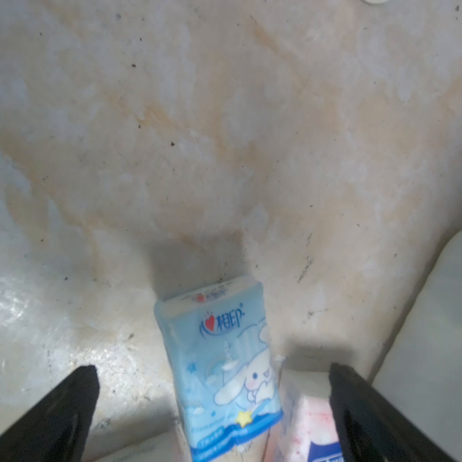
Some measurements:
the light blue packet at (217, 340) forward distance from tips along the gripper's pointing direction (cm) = 2
